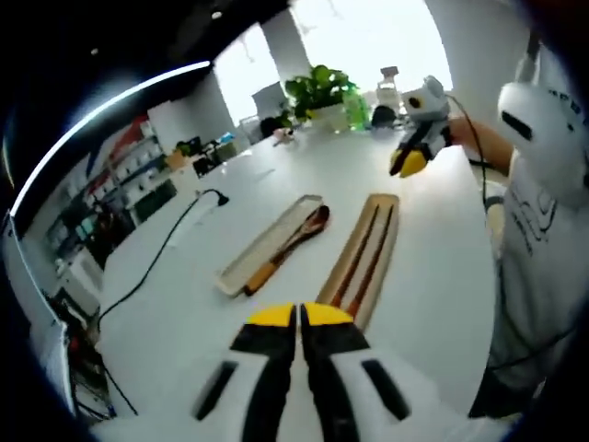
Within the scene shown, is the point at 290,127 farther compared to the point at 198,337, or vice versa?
the point at 290,127

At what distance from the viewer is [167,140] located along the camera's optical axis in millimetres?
3600

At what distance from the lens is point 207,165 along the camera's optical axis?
280.3 centimetres

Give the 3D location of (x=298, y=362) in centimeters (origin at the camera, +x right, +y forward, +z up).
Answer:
(-0.1, 14.4, -13.4)

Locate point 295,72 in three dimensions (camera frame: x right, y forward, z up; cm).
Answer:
(-6.0, 222.6, 215.6)

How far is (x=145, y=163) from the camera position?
3.28 meters

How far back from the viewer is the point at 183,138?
3.90 m

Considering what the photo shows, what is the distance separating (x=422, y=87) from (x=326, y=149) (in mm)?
447

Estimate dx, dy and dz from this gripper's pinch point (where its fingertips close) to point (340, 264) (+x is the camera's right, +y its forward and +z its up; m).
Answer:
(0.051, 0.099, -0.004)

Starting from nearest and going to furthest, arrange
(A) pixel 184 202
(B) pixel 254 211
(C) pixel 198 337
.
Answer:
(C) pixel 198 337
(B) pixel 254 211
(A) pixel 184 202

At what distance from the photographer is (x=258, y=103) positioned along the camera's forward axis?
2.63 meters

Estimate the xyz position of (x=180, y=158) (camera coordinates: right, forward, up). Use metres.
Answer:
(-1.718, 2.294, 0.868)

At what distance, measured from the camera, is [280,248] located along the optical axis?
0.930ft

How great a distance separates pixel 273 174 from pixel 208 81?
14.629 ft

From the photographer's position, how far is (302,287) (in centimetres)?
21.8

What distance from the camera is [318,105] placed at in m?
0.82

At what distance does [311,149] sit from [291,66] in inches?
98.33

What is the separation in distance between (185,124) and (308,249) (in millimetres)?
5258

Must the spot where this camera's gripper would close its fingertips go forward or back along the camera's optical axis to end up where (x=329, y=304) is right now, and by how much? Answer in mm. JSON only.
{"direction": "forward", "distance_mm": 62}

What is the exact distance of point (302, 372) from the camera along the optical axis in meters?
0.14

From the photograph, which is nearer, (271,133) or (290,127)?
(290,127)

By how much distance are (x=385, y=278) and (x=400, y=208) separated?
0.13m

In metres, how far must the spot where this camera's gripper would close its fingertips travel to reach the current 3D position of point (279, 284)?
0.12

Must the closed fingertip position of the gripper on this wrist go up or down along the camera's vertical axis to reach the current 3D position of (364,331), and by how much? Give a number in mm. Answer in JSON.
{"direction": "down", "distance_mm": 56}

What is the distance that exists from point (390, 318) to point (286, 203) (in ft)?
0.98

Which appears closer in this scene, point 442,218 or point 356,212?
point 442,218

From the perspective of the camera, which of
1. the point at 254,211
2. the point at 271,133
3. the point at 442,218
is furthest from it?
the point at 271,133
